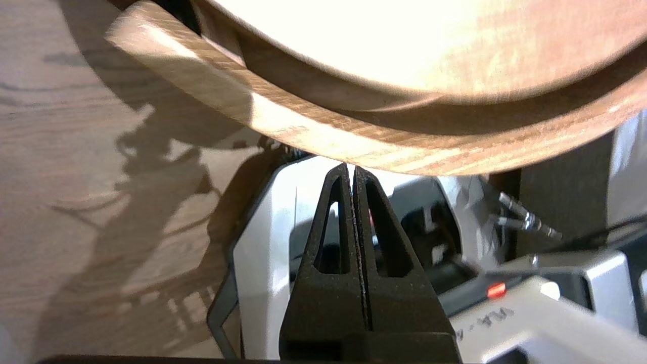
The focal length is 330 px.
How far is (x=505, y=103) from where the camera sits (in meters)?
0.146

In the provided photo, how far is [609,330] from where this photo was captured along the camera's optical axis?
0.266m

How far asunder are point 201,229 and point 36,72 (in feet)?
1.436

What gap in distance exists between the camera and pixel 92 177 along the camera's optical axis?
691 mm

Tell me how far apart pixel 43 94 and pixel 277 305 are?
1.964 feet

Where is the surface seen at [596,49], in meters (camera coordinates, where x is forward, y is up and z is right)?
(0.145, 0.059, 0.121)

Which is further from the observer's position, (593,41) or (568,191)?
(568,191)

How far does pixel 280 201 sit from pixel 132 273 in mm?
497

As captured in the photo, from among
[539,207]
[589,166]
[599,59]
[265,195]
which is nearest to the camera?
[599,59]

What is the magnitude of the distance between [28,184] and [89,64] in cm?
27.5

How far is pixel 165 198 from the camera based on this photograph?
74.2cm

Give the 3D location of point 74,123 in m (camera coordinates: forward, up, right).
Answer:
(0.656, 0.121, -0.497)

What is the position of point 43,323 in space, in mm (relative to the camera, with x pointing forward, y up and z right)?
(746, -320, -636)

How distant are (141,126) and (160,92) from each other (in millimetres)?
81

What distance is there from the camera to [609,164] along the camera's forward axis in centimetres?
58.4

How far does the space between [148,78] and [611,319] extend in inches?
32.49

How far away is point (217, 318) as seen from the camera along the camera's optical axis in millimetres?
571

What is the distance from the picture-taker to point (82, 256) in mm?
729

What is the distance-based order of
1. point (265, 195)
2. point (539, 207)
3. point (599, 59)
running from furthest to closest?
point (539, 207), point (265, 195), point (599, 59)

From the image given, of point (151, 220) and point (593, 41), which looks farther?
point (151, 220)

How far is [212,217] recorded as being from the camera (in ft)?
2.571

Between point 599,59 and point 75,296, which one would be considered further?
point 75,296

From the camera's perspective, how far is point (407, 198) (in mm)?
579
